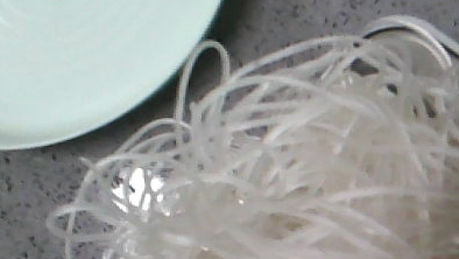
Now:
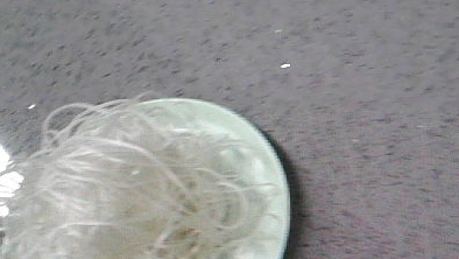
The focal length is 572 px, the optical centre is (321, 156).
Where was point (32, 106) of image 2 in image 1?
out of view
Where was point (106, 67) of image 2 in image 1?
out of view
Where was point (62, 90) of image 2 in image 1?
out of view
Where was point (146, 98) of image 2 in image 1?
out of view
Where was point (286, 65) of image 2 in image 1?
out of view
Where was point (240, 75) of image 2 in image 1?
out of view
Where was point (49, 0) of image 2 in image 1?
out of view
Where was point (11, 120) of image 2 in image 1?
out of view
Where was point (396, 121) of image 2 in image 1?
out of view
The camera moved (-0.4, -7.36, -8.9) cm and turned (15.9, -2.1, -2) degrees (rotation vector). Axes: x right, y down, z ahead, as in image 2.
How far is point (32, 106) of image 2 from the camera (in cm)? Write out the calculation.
In image 1: out of view, so can't triangulate
Depth ≈ 43.2 cm
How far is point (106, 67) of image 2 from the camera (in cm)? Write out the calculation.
In image 1: out of view, so can't triangulate
Depth ≈ 43.7 cm
